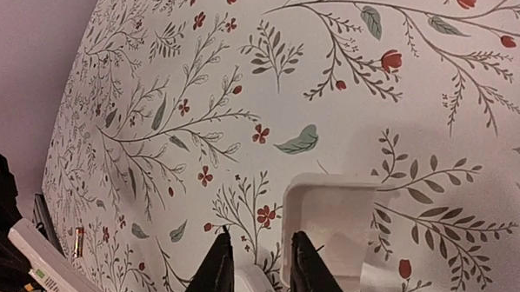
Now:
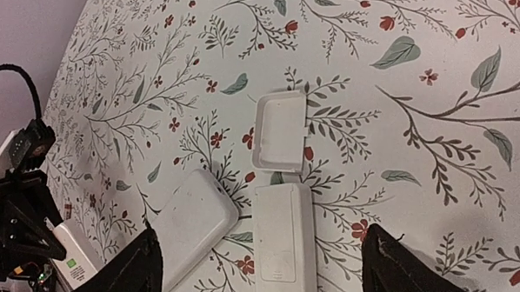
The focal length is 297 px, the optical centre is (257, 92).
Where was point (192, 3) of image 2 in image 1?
out of view
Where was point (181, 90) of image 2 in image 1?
[215, 129]
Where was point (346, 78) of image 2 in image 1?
[476, 165]
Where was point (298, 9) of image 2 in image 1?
[402, 31]
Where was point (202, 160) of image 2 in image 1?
[243, 238]
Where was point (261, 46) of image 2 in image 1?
[341, 85]
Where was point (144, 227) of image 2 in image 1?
[166, 291]
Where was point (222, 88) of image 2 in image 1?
[276, 140]
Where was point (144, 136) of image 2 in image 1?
[165, 178]
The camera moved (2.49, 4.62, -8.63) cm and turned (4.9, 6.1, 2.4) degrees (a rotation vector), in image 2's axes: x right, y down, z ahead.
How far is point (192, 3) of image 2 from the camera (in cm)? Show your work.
Same point in image 1: out of view, so can't triangulate
Estimated depth ≈ 32.5 cm
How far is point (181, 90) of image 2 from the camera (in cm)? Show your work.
Same point in image 1: (215, 129)
Lens distortion: small
With the camera's turn undone = (215, 129) rotated by (-4.9, -6.1, -2.4) degrees = (183, 159)
Shift in y = 159 − 90 = 69 px
Pixels from centre = 159 − 92 = 67 px
Depth = (focal length × move down − pixels from centre × move ahead) ÷ shift = (297 × 4.62 − 67 × (-8.63)) ÷ 69 = (1372.14 − (-578.21)) ÷ 69 = 1950.35 ÷ 69 = 28.3 cm
